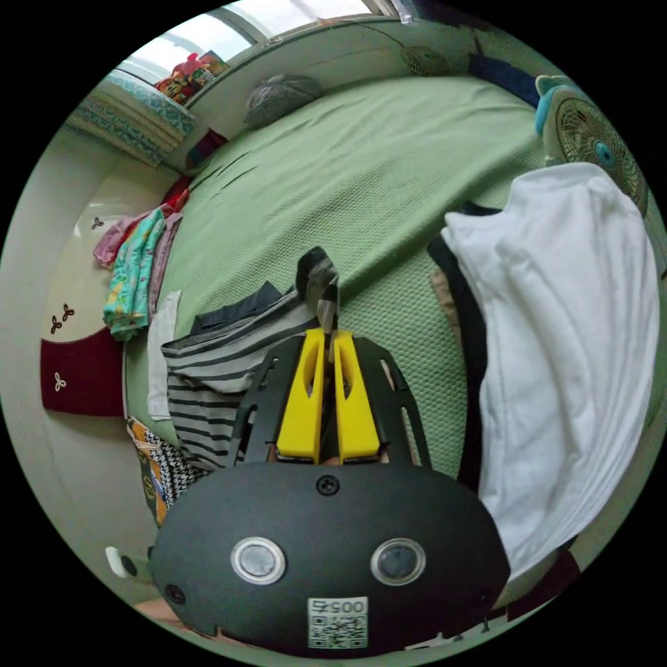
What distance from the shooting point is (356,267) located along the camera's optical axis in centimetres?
22.4

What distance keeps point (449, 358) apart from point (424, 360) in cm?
2.6

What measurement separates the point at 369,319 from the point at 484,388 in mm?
151

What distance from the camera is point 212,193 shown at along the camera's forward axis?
50.1 cm

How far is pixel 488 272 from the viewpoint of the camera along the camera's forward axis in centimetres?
9.1

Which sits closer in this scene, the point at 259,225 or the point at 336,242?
the point at 336,242

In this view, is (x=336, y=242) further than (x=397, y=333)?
Yes

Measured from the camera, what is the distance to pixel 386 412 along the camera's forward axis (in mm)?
70

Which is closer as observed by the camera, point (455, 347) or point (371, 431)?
point (371, 431)

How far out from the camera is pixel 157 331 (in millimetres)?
455

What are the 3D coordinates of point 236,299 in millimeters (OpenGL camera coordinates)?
(-168, 65, -314)

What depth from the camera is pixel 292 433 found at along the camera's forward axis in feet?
0.208

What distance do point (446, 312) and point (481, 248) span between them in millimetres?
97

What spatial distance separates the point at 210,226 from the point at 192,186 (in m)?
0.569

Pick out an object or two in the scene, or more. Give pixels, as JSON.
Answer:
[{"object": "small fan", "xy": [590, 138]}, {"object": "striped t-shirt", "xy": [208, 374]}]

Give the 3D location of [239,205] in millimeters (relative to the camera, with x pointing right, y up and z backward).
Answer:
(-232, 329, -390)

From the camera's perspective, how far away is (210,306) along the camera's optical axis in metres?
0.339

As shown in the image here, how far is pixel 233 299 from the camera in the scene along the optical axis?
1.037 feet
